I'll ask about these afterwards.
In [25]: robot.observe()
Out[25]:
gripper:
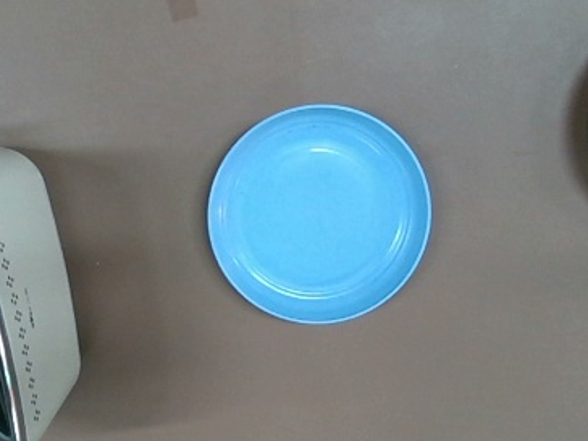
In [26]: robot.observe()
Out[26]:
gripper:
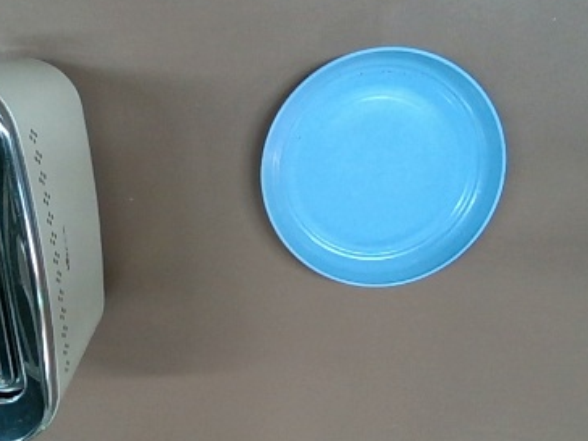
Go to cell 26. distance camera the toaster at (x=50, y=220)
39.9 cm
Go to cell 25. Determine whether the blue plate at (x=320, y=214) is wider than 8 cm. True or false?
True
